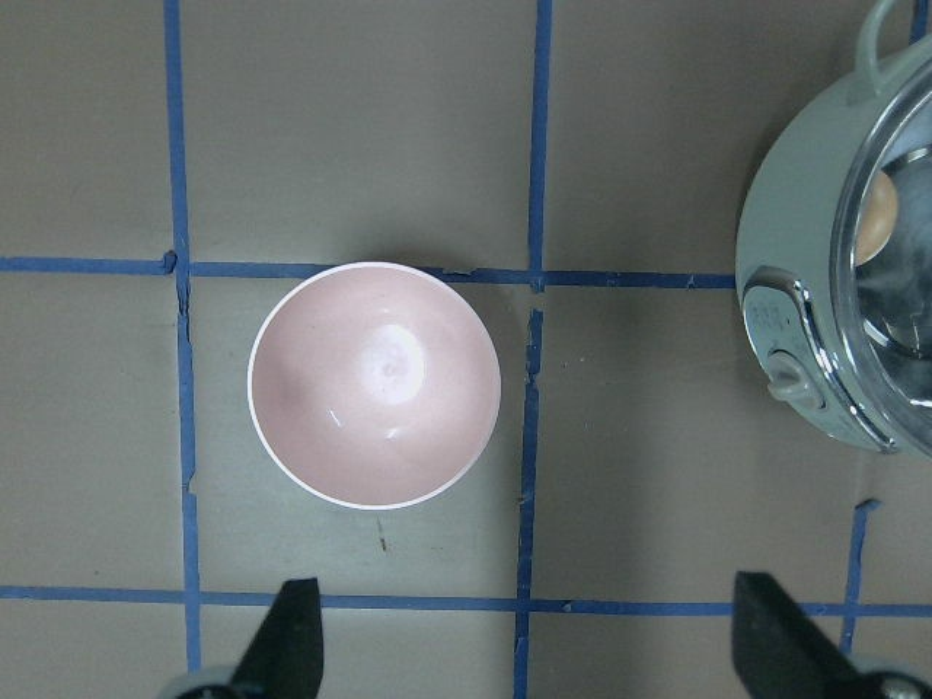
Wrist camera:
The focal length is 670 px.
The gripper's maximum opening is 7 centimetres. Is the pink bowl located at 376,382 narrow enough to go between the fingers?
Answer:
Nope
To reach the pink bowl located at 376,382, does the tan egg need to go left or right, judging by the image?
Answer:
Left
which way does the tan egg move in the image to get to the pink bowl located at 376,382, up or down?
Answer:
Down
